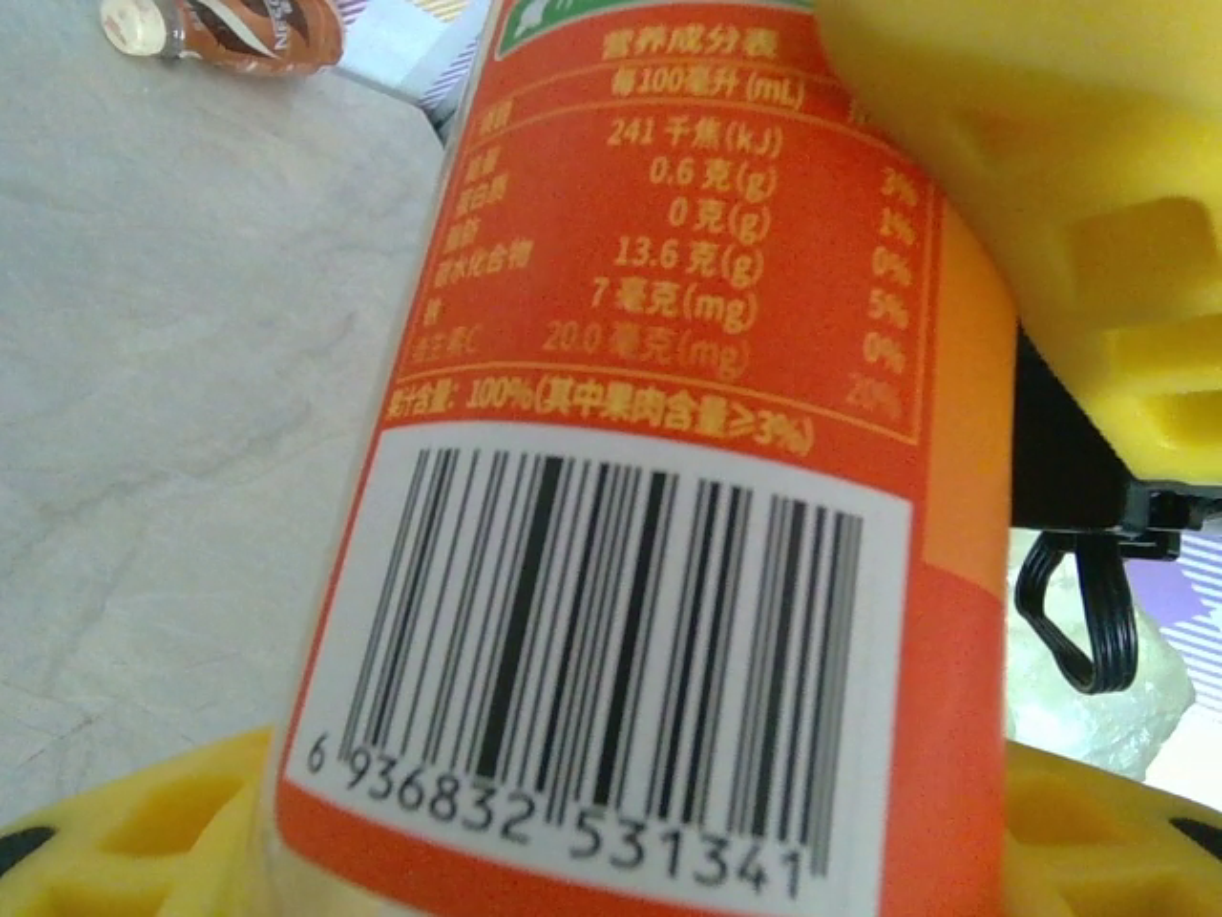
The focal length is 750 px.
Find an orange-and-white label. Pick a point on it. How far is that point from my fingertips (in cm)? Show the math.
Where the fingertips would meet: pixel (606, 744), depth ≈ 9.3 cm
Orange-and-white label: pixel (680, 507), depth ≈ 4.5 cm
Forward = object depth − fingertip depth = 4.5 − 9.3 = -4.8 cm
Right of the fingertips ≈ 0.4 cm
Down from the fingertips ≈ -3.2 cm
Distance = √(forward² + right² + down²) = √((-4.8)² + 0.4² + (-3.2)²) = 5.8 cm
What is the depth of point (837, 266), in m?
0.05
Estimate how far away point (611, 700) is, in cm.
4.4
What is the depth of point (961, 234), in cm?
5.7
